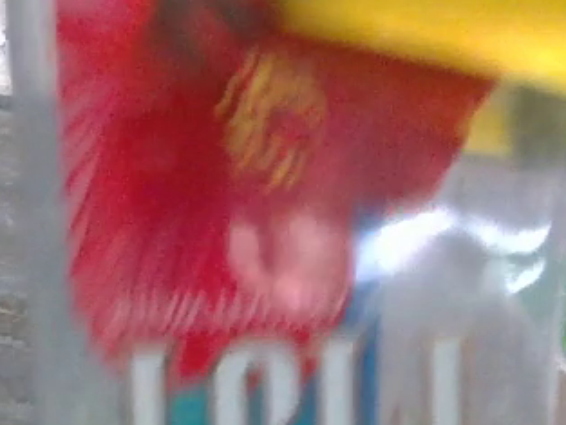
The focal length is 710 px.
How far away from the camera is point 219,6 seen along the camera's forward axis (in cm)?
6.2

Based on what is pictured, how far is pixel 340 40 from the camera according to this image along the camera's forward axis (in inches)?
2.56

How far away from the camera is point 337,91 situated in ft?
0.215

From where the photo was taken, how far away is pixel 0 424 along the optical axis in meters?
0.403

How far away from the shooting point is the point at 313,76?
0.213ft

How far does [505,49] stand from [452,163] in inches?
0.50

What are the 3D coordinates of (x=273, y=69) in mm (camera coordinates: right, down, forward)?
(-1, -12, 64)

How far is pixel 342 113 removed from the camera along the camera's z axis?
0.216 feet

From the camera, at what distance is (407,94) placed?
6.7 centimetres

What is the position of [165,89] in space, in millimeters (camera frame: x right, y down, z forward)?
(-10, -11, 62)

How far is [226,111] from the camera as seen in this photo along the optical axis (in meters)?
0.063

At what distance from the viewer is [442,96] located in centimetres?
6.8

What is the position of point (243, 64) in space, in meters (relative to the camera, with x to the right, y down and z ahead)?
(-0.004, -0.013, 0.063)
